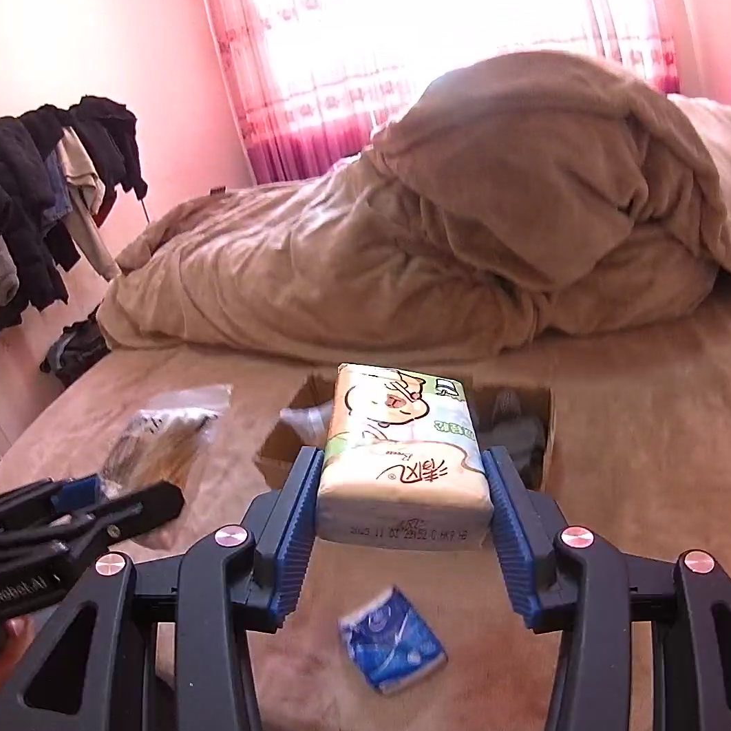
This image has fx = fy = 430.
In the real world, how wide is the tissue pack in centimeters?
4.4
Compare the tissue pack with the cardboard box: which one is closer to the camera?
tissue pack
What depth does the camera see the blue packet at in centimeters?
23.9
